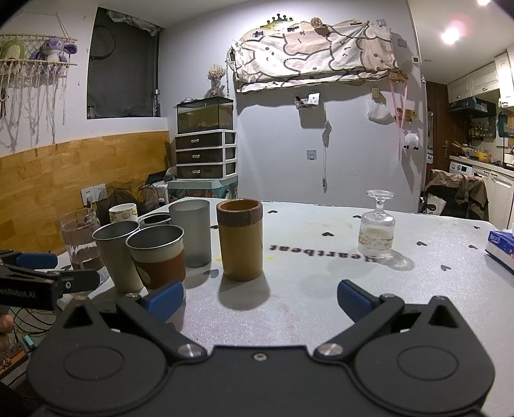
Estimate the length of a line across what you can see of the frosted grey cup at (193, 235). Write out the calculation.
True span ≈ 12.9 cm
Edges: (188, 200), (198, 267)
Apparent span = sqrt((198 - 188)^2 + (267 - 200)^2) = 68 px
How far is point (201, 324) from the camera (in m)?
0.288
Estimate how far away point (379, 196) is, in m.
0.419
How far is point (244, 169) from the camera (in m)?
1.498
